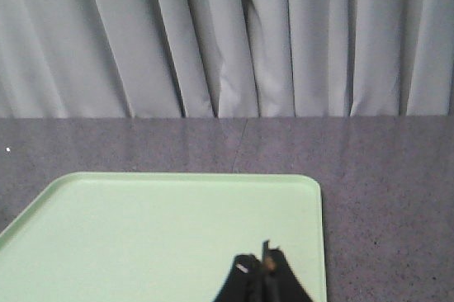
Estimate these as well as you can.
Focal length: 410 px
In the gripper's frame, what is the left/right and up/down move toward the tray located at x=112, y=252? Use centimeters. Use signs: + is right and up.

-16.2, -17.4

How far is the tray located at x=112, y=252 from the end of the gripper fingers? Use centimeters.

38.1

